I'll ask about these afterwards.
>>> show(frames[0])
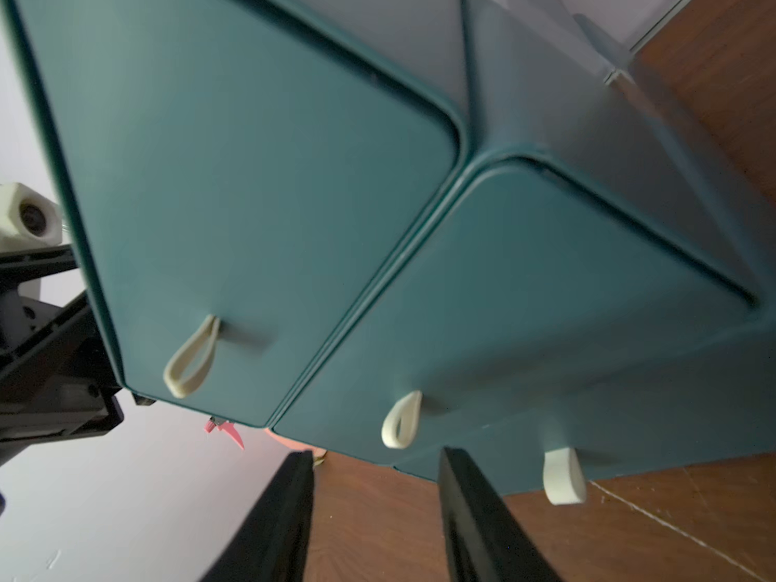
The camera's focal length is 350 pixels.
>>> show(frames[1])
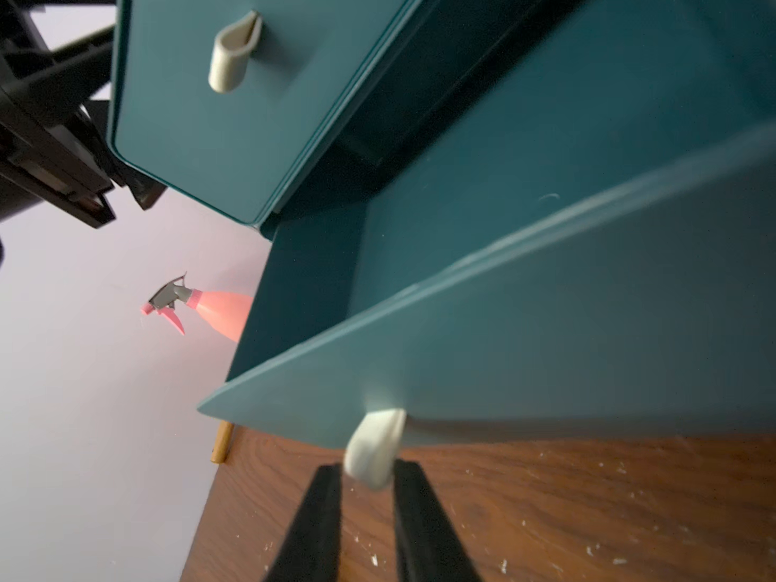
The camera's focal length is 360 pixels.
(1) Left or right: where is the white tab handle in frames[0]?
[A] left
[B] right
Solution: A
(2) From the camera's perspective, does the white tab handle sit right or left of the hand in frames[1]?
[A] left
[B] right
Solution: A
